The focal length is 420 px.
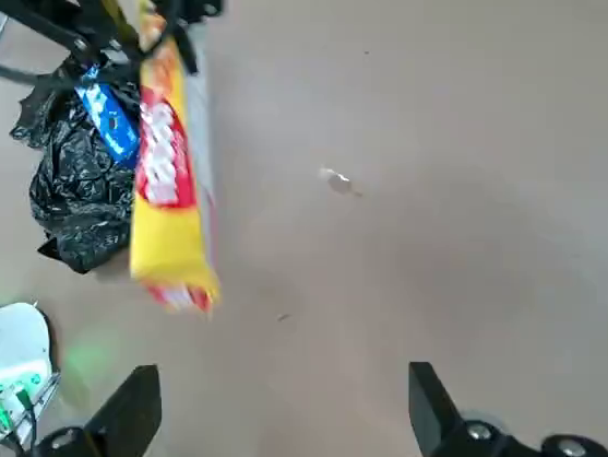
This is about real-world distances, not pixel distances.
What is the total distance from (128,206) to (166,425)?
0.341 meters

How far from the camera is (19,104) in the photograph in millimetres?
803

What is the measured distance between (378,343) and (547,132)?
1.125 ft

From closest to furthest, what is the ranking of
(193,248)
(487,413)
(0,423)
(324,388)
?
(193,248) → (487,413) → (324,388) → (0,423)

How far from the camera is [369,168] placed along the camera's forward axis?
58.5cm

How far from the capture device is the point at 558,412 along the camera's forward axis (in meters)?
0.484

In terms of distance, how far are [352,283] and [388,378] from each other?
130 mm

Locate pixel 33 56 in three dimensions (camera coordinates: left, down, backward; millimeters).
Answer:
(537, -341, -833)

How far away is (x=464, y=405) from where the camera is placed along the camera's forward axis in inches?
20.34

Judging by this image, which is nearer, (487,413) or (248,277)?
(487,413)

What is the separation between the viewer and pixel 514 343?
0.505 meters

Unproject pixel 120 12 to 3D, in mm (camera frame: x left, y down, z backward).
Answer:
(145, -171, -331)

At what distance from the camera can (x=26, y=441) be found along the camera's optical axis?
26.93 inches

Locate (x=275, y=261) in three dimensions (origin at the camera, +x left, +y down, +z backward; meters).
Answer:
(0.041, 0.048, -0.616)

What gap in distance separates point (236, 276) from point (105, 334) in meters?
0.256

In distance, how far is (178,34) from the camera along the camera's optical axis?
1.119 feet

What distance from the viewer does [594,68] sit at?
50.7 centimetres

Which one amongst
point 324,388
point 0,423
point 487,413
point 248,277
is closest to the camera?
point 487,413

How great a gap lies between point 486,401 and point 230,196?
0.445 metres

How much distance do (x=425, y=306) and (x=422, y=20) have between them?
39.5cm

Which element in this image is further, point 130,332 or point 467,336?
point 130,332

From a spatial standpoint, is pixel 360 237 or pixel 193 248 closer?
pixel 193 248

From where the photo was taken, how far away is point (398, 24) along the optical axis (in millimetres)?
593
